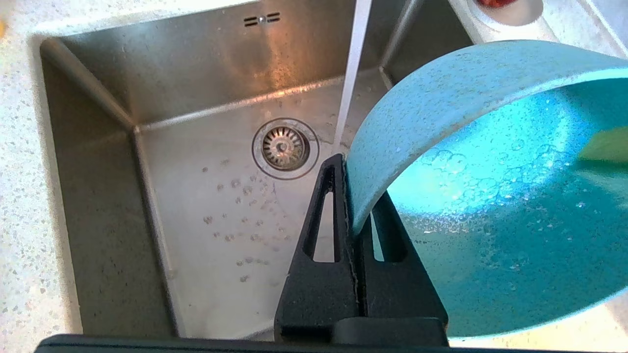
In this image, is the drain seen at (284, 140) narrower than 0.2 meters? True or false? True
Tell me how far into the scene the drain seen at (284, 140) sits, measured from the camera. 0.561 meters
